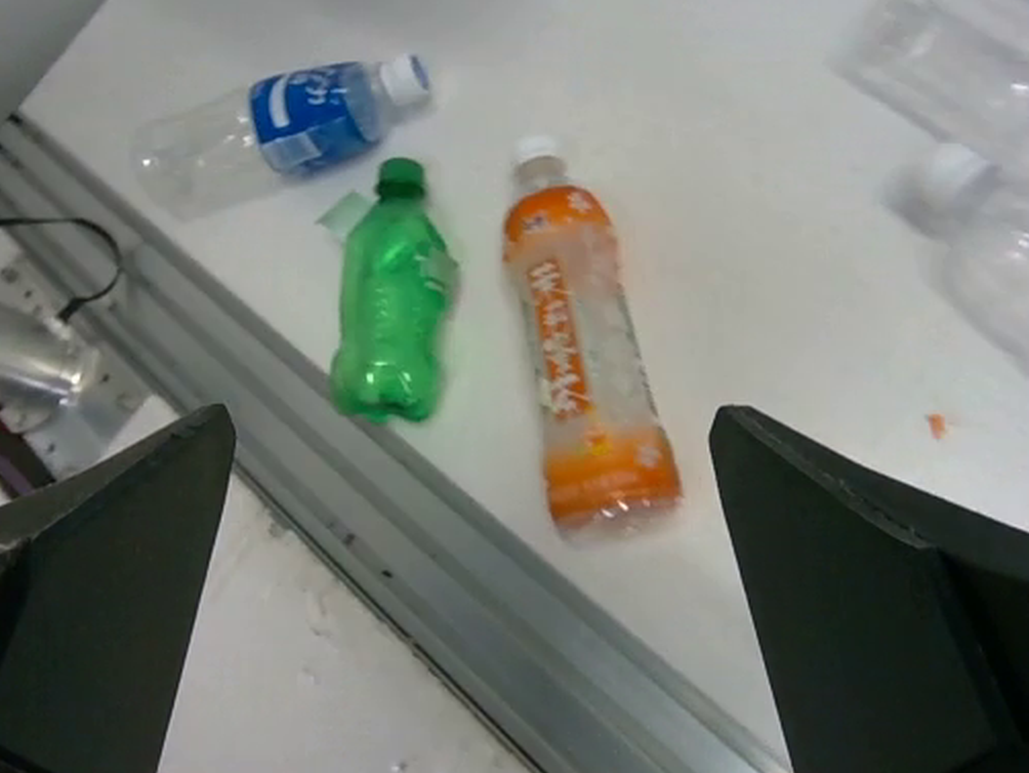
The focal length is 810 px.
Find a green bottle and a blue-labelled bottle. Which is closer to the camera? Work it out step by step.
Green bottle: pixel (398, 271), depth ~ 45.3 cm
Blue-labelled bottle: pixel (203, 158), depth ~ 59.5 cm
Compare the depths: 45.3 < 59.5
Closer to the camera: green bottle
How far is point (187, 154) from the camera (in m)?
0.58
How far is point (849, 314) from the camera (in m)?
0.40
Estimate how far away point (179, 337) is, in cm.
55.1
